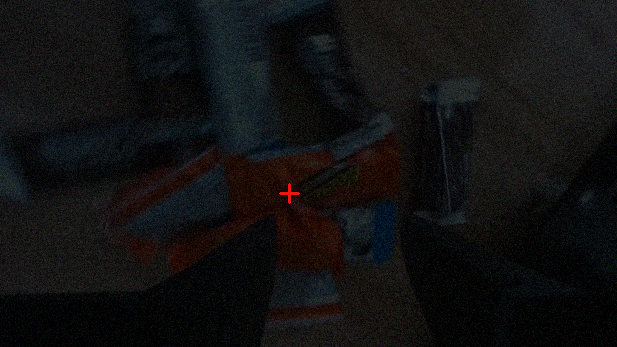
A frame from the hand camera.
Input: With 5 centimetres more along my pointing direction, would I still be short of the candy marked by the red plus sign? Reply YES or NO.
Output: NO
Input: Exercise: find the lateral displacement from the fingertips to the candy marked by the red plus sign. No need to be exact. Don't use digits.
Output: two centimetres to the left
